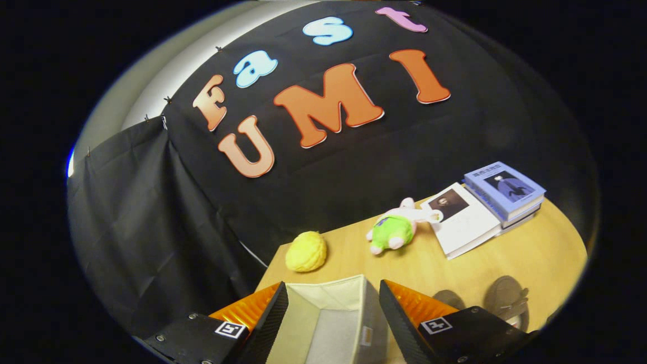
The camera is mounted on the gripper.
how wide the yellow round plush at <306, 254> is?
13.3 centimetres
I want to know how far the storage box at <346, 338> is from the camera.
30.6 centimetres
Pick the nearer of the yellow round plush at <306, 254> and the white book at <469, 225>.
the white book
